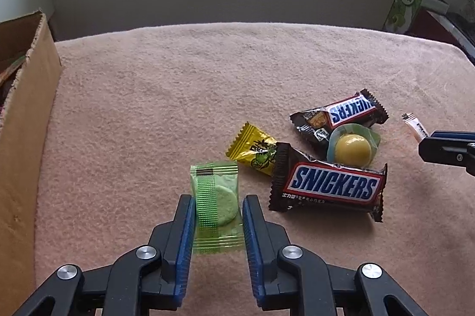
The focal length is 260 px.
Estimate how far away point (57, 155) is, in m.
0.16
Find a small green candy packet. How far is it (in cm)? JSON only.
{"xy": [213, 181], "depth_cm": 12.7}
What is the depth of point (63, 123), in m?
0.18
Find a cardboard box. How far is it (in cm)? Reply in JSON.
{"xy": [9, 212], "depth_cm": 9.8}
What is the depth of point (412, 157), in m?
0.18
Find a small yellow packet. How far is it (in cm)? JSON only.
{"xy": [253, 146], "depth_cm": 17.0}
